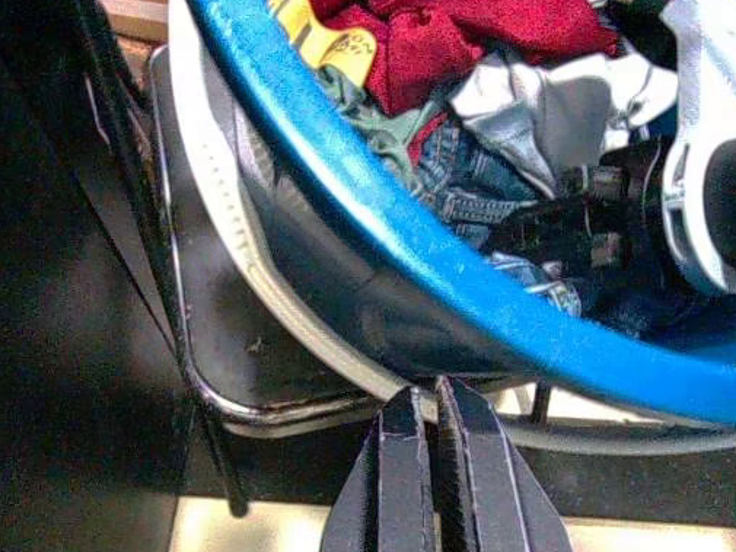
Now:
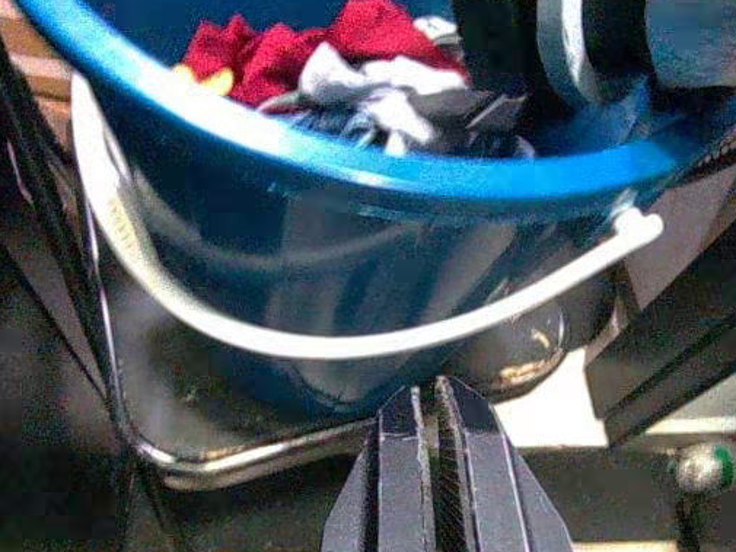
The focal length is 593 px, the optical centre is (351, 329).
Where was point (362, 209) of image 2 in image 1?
moved
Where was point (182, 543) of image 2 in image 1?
[237, 487]
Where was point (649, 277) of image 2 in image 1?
out of view
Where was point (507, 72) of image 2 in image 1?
moved
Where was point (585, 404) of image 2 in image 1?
hidden
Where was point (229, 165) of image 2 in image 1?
moved
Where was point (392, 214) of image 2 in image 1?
moved
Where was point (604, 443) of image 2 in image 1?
hidden
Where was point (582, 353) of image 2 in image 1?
hidden
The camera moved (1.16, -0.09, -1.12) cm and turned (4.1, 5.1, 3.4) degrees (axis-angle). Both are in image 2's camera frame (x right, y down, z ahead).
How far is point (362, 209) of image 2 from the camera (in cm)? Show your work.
In image 1: it moved, so can't triangulate
Estimated depth: about 17.4 cm
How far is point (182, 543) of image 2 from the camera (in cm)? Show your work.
In image 1: (237, 487)
Lens distortion: small
Without the rotation = (237, 487) rotated by (-4.1, -5.1, -3.4) degrees = (189, 546)
Disparity in x = 189 - 182 = 7 px, too small to triangulate
Estimated depth: about 69.8 cm
